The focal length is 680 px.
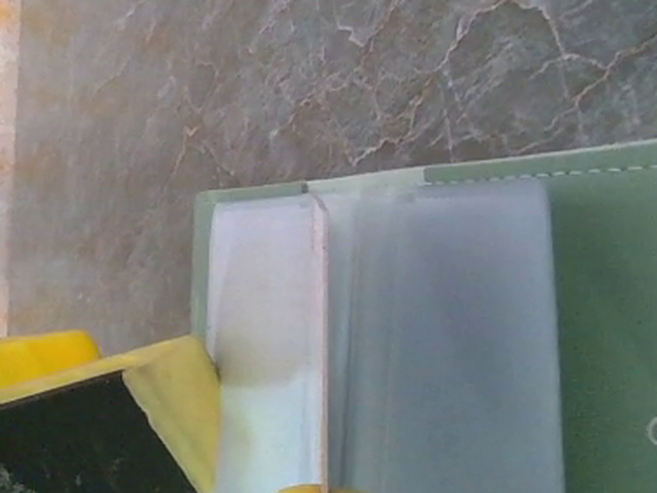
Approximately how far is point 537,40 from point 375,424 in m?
0.069

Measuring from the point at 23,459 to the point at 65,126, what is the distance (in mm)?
328

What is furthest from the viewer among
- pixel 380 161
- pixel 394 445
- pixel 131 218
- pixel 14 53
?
pixel 14 53

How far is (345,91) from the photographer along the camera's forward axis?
0.151 m

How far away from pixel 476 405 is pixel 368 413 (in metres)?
0.026

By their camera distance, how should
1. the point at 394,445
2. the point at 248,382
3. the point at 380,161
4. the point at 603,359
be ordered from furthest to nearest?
the point at 248,382 > the point at 380,161 > the point at 394,445 > the point at 603,359

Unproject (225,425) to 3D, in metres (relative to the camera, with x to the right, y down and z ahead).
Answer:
(-0.026, 0.045, 0.169)

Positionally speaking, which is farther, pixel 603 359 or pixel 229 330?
pixel 229 330

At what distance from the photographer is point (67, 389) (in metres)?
0.135

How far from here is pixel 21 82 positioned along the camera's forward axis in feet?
1.935

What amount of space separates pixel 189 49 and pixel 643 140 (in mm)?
181

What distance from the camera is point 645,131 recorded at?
89mm

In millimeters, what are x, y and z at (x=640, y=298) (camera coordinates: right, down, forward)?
(39, 7, 85)

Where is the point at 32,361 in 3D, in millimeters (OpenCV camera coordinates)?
(-106, 41, 241)

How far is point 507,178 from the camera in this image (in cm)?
10.6

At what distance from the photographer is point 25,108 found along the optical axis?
0.563 m

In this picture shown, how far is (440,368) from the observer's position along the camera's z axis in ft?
0.358

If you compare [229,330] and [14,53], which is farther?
[14,53]

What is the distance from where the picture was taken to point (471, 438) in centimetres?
10.3

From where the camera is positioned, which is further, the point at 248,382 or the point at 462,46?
the point at 248,382

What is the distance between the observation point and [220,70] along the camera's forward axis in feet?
0.692

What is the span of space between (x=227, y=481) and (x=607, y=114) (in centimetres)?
12.2

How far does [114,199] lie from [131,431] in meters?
0.190
